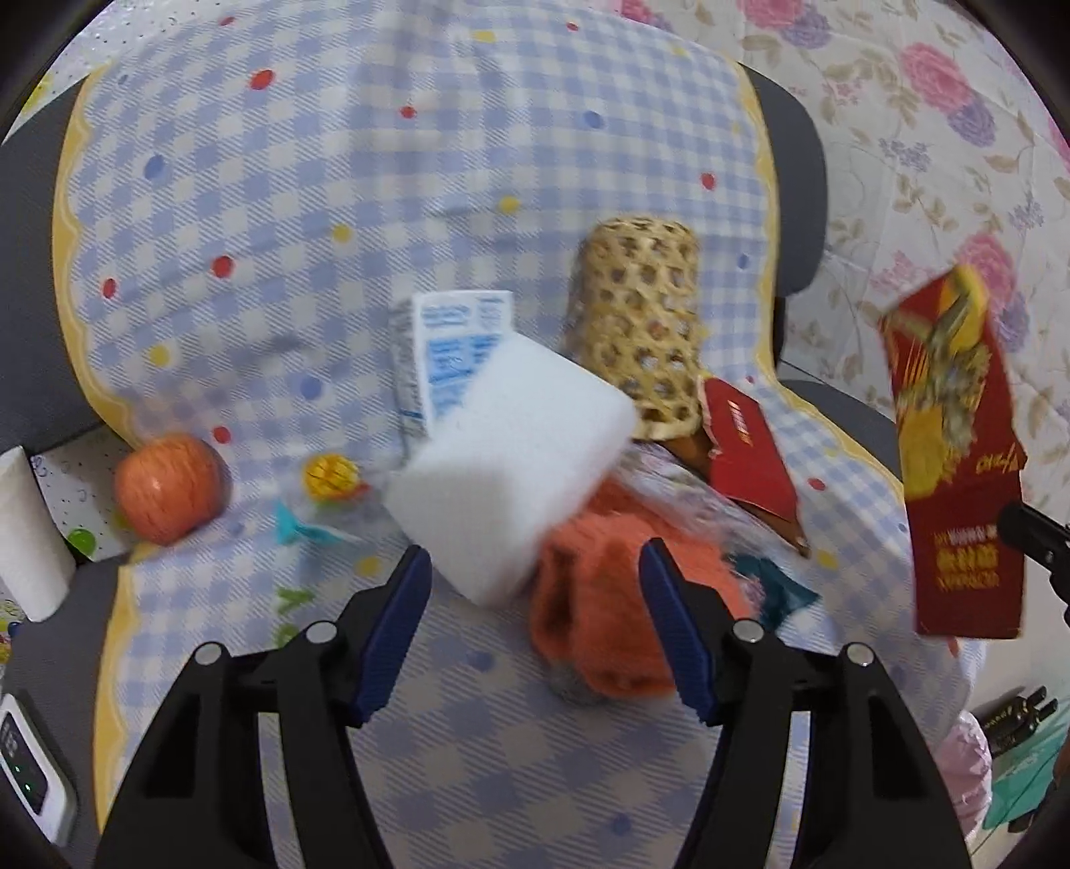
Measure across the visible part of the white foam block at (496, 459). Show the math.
True span ≈ 6.8 cm
Edges: (443, 419), (571, 515)
Span in pixels = √((571 − 443)² + (515 − 419)²) = 160 px
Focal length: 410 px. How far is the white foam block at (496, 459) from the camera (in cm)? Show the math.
Depth = focal length × true span / span in pixels = 410 × 6.8 / 160 = 17.4 cm
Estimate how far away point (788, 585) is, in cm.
15.2
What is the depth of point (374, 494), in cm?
23.1
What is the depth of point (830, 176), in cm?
35.0
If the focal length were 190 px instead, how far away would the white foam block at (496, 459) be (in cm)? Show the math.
Depth = focal length × true span / span in pixels = 190 × 6.8 / 160 = 8.1 cm
